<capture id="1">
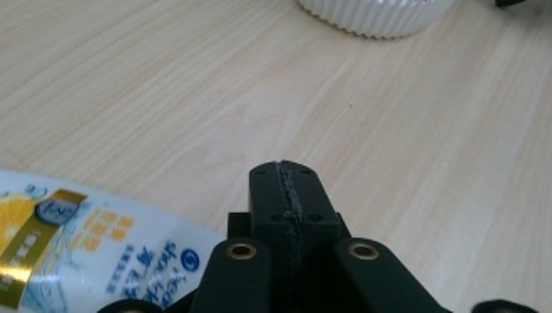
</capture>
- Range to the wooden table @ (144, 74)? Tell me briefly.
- Maybe 0.223 metres.
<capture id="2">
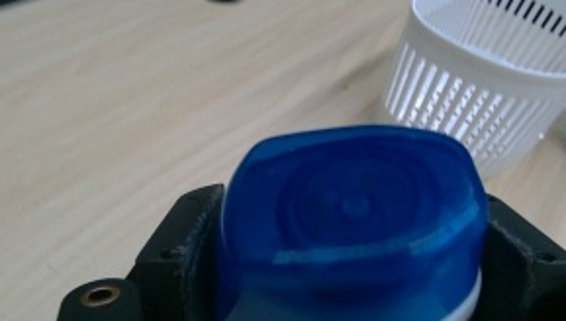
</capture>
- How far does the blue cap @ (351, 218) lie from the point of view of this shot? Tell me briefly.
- Around 0.076 metres.
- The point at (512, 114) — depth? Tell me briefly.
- Roughly 0.250 metres from the viewpoint.
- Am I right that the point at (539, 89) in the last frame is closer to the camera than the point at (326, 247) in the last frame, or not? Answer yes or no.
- No
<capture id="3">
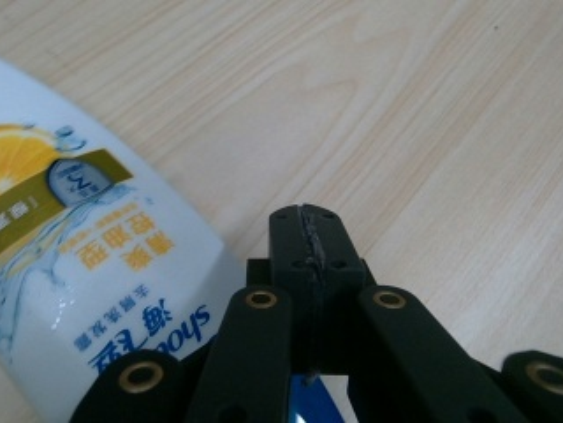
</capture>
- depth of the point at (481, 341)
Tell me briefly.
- Estimated at 0.128 metres.
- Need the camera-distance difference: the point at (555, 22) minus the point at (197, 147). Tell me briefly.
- Something like 0.047 metres.
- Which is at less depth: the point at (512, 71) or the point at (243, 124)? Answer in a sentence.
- I'd say the point at (243, 124).
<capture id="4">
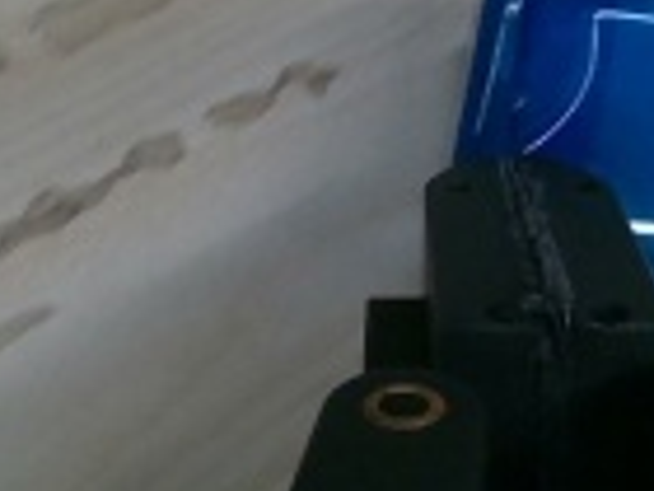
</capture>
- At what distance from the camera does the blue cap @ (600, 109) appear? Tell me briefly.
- Estimated at 0.100 metres.
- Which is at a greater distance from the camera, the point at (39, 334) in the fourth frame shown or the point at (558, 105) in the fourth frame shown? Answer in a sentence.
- It's the point at (39, 334) in the fourth frame shown.
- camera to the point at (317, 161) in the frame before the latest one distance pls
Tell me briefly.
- Around 0.145 metres.
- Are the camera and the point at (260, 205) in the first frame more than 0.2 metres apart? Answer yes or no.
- No
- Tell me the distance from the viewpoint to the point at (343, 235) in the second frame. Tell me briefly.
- 0.073 metres or so.
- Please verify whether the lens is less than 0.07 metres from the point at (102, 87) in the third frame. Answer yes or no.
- No
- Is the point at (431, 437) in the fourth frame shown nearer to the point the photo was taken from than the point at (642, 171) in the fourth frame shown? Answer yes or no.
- Yes
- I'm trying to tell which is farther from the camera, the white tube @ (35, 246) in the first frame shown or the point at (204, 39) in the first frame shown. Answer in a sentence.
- The point at (204, 39) in the first frame shown is further away.
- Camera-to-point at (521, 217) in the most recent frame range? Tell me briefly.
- 0.092 metres or so.
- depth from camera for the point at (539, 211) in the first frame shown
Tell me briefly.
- 0.216 metres from the camera.
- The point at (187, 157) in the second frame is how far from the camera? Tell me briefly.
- Roughly 0.286 metres.
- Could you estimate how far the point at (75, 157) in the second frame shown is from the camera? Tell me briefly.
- Estimated at 0.273 metres.
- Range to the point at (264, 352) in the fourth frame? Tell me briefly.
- Roughly 0.133 metres from the viewpoint.
